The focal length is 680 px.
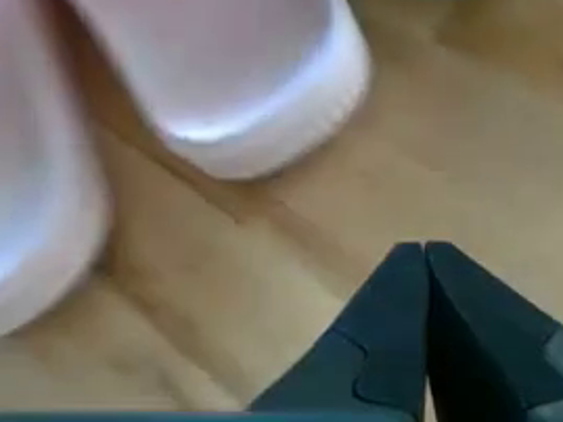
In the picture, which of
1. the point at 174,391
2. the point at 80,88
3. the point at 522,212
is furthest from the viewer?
the point at 80,88

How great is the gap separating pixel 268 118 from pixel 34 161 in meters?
0.09

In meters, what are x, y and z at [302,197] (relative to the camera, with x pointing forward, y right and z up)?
(0.226, 0.007, 0.005)

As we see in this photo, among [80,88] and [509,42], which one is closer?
[509,42]

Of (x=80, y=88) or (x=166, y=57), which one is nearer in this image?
(x=166, y=57)

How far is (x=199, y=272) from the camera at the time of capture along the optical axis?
0.23 metres

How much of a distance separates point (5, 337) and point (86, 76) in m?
0.10

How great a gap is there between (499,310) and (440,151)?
0.451 ft

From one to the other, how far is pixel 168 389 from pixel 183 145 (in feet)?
0.26

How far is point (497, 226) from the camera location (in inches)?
7.69

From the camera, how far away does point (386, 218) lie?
211mm

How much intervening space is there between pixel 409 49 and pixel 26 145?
138 mm

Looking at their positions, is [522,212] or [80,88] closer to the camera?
[522,212]

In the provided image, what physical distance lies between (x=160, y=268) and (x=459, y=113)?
4.48 inches

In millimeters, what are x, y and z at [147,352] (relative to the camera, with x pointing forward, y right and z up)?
(233, -43, -45)

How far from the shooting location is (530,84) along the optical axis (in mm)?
203

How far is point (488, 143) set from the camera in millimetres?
204

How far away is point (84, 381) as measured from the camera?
240 mm

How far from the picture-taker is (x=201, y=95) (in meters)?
0.22

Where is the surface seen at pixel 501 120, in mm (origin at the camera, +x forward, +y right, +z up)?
(205, 69, 28)

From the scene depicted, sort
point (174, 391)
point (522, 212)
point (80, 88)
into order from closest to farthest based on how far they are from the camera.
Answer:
1. point (522, 212)
2. point (174, 391)
3. point (80, 88)

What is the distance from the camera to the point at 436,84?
0.22m

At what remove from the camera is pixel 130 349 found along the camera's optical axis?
0.24 metres
